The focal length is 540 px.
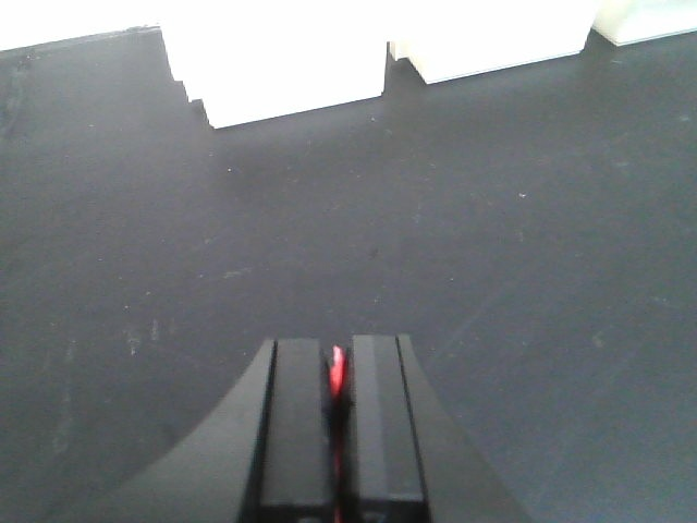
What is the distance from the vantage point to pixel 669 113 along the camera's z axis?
0.376 meters

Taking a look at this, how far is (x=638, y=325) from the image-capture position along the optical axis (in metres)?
0.258

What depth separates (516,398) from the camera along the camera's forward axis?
9.31 inches

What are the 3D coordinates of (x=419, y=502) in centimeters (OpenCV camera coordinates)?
(1.0, 3.3, 6.8)

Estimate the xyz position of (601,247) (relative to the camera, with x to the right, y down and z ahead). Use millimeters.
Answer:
(144, 5, 294)

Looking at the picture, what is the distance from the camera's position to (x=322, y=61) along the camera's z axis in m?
0.362

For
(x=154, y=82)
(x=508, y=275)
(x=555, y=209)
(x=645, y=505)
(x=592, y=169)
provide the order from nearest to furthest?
(x=645, y=505) → (x=508, y=275) → (x=555, y=209) → (x=592, y=169) → (x=154, y=82)

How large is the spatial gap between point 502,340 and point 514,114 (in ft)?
0.649

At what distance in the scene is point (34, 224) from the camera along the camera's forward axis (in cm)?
34.9

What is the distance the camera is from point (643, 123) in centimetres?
37.0

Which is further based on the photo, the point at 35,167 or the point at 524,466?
the point at 35,167

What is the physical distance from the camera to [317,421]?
0.286 feet

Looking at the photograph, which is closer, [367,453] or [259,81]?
[367,453]

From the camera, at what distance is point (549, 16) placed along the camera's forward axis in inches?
15.26

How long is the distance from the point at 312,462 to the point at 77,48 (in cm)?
56.6

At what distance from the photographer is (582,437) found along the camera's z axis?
0.728ft

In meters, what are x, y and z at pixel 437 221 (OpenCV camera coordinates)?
(0.060, -0.010, 0.319)

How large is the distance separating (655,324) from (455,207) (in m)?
0.121

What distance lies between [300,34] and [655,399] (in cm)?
28.3

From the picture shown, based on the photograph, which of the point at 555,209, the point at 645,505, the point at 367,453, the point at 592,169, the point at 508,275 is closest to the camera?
the point at 367,453

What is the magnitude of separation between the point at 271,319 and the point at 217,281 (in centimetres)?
4.4

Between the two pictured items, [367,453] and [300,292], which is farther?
[300,292]

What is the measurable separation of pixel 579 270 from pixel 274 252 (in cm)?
16.6
